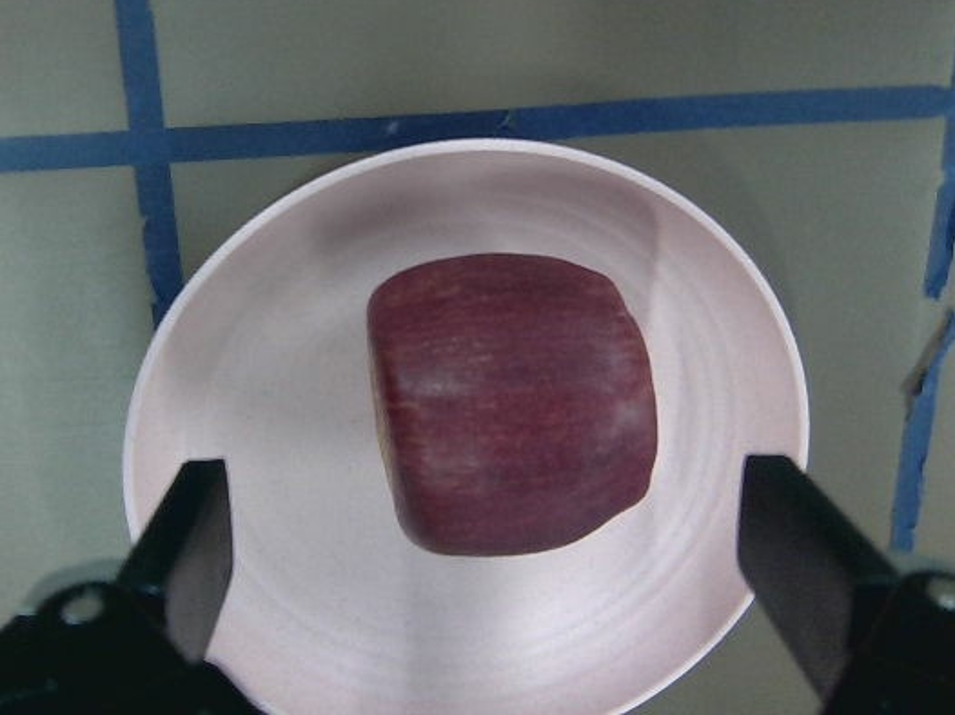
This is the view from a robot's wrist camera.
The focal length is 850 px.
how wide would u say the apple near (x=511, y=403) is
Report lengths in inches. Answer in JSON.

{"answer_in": 2.5}

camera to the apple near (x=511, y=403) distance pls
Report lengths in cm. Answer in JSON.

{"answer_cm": 18.4}

